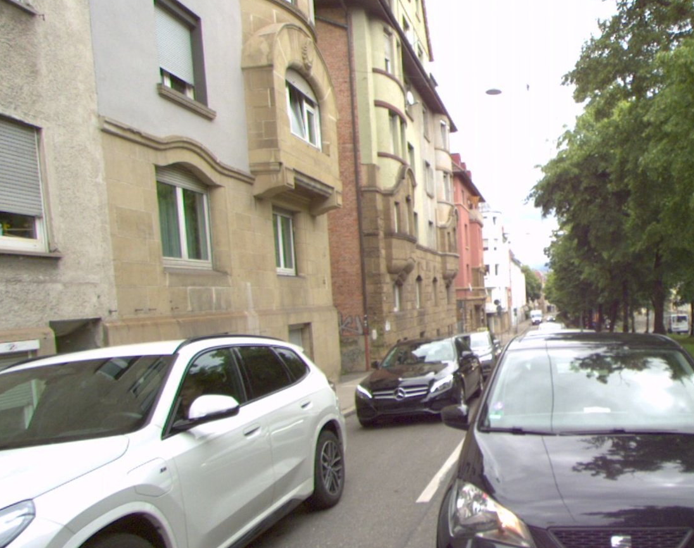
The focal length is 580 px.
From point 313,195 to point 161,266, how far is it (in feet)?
17.9

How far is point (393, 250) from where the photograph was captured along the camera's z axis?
23920mm

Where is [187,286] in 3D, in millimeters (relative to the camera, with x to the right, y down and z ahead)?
(-2641, 288, 12113)

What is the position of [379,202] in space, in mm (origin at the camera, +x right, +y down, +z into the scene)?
(1513, -2768, 23432)

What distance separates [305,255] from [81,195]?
7.54 metres

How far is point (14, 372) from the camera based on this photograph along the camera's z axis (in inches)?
343

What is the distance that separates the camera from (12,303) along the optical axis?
8.82 m

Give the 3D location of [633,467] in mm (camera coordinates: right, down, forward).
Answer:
(1346, 926, 2441)

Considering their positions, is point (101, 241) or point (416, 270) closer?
point (101, 241)

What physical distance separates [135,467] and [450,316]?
33906mm

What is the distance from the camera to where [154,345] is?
36.0 feet

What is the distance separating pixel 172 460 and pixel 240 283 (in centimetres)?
1026

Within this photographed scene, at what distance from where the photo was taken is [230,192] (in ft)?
45.4

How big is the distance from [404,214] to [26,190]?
54.8ft

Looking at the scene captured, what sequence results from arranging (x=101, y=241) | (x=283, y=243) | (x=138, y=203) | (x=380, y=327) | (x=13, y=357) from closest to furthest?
(x=13, y=357), (x=101, y=241), (x=138, y=203), (x=283, y=243), (x=380, y=327)

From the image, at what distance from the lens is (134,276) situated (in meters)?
10.9

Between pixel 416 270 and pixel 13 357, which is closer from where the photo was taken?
pixel 13 357

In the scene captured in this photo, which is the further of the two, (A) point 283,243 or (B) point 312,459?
(A) point 283,243

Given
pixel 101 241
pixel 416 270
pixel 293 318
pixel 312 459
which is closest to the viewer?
pixel 312 459

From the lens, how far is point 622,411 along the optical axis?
3674 millimetres

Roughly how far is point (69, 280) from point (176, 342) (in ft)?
7.43

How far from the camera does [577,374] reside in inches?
128

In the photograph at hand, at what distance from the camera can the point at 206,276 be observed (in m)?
13.1
